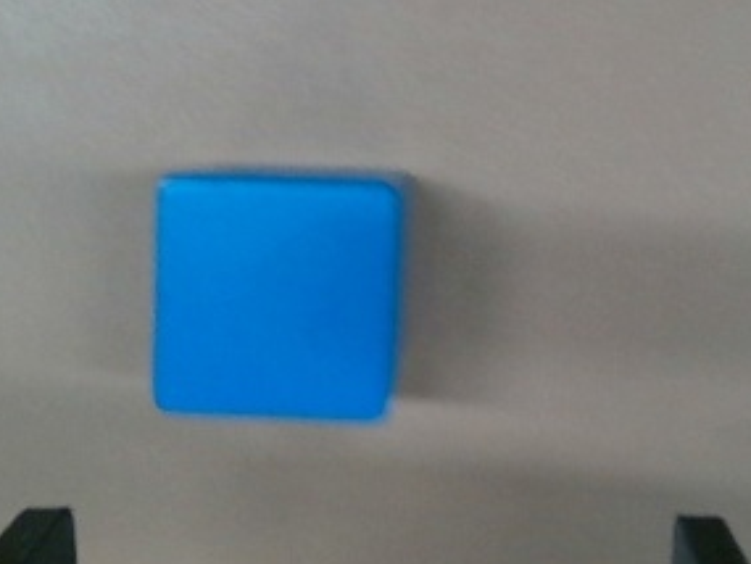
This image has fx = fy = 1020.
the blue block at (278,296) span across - 5.0 cm
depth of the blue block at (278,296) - 20.5 cm
